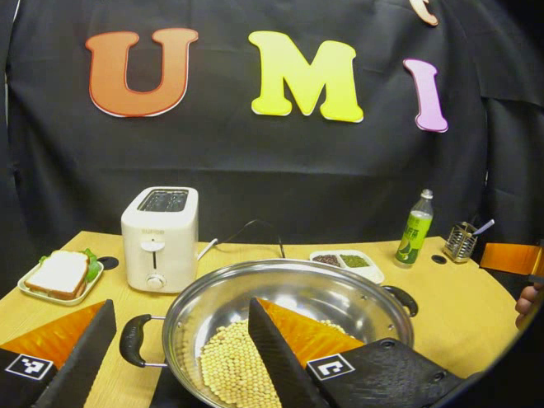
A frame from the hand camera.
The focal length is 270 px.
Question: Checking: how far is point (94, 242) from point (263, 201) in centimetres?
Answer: 47.0 cm

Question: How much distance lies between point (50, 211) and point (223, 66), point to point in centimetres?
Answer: 71.9 cm

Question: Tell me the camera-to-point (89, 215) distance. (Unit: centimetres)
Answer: 63.5 cm

